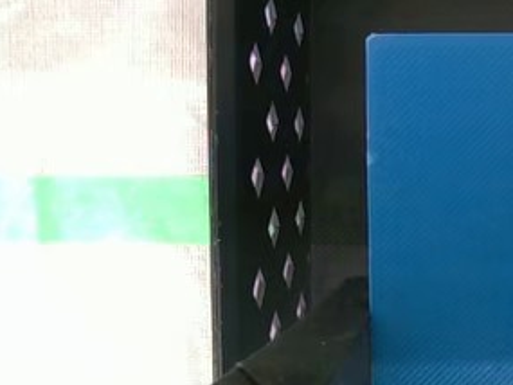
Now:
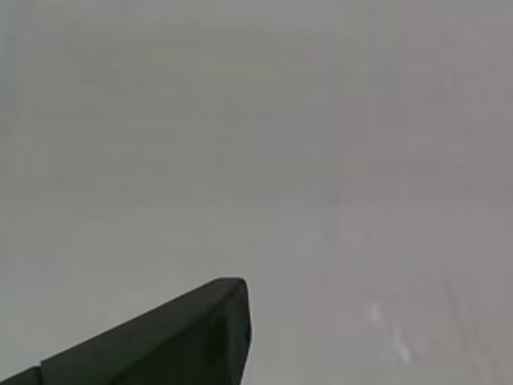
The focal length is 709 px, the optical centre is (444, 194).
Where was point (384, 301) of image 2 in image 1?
out of view
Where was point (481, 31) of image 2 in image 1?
out of view
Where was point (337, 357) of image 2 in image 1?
out of view
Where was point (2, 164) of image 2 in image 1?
out of view
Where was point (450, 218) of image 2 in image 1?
out of view
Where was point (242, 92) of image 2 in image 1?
out of view
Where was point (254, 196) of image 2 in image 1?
out of view
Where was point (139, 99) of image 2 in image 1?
out of view
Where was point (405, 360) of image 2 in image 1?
out of view
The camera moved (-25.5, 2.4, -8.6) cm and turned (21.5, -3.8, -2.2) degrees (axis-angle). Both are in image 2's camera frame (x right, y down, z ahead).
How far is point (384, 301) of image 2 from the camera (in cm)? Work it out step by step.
In image 1: out of view, so can't triangulate
Depth by eye ≈ 29.0 cm
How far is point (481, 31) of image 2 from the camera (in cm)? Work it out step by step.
In image 1: out of view, so can't triangulate
Depth by eye ≈ 32.2 cm
